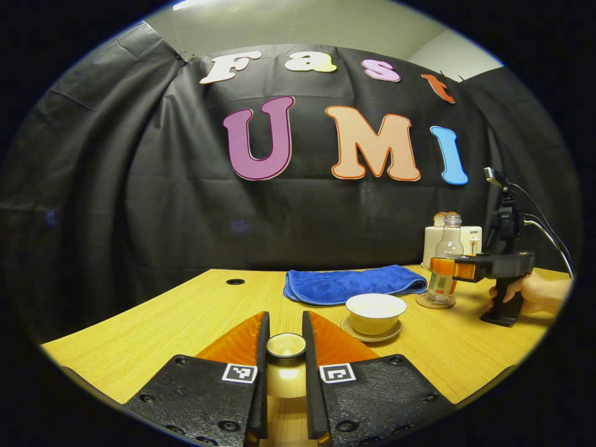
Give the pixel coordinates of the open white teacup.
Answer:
(375, 312)

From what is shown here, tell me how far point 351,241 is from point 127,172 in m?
0.832

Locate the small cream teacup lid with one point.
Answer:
(287, 347)

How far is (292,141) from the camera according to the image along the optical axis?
2.030 ft

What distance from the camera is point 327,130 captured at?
0.617 metres

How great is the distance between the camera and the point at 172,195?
0.596 m

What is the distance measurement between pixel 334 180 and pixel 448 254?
43.4cm

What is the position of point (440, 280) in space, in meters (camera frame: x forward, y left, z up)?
(0.286, -0.269, -0.117)

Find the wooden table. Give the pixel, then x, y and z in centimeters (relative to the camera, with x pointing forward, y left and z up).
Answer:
(187,323), at (25.3, 18.1, -18.8)

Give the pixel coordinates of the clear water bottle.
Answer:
(450,241)

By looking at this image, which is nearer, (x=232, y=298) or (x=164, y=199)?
(x=232, y=298)

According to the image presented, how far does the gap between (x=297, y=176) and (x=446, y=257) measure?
1.640 ft

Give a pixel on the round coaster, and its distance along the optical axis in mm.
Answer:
(436,303), 283 mm

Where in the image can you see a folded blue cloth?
(352, 284)

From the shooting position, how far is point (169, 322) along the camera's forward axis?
0.240 meters

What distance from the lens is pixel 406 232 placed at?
634 mm

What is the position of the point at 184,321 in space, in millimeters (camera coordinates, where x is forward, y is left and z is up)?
(256, 190, -188)

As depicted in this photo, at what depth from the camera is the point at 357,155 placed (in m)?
0.617

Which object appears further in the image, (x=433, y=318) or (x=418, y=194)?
(x=418, y=194)

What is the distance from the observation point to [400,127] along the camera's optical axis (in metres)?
0.622

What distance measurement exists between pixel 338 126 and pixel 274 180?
0.319 metres

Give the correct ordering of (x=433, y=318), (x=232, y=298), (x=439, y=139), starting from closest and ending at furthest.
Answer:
1. (x=433, y=318)
2. (x=232, y=298)
3. (x=439, y=139)

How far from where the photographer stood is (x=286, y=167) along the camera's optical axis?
0.621m
